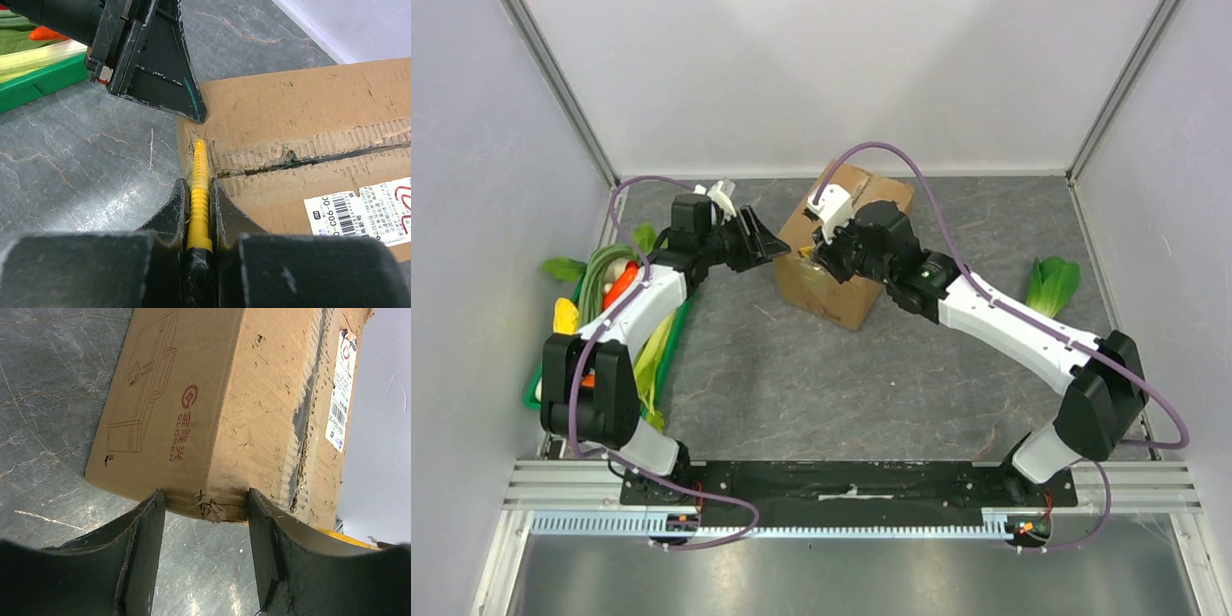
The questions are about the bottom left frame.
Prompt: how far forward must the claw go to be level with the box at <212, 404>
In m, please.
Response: 0.029 metres.

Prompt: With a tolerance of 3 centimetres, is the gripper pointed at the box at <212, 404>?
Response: Nope.

